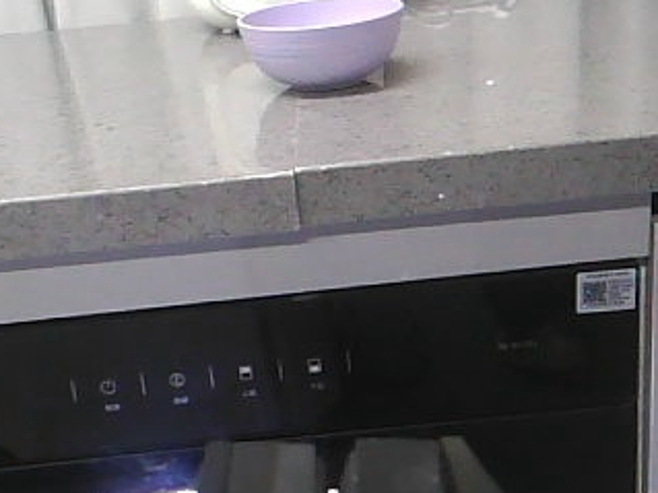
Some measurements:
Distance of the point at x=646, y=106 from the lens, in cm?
Approx. 69 cm.

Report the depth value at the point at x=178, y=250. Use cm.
Approx. 66 cm.

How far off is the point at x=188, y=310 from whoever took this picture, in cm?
Approx. 69 cm.

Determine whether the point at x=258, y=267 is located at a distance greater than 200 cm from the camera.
No.

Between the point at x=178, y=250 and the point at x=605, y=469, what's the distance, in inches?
Approx. 14 in.

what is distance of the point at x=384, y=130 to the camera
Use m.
Approx. 0.69 m.

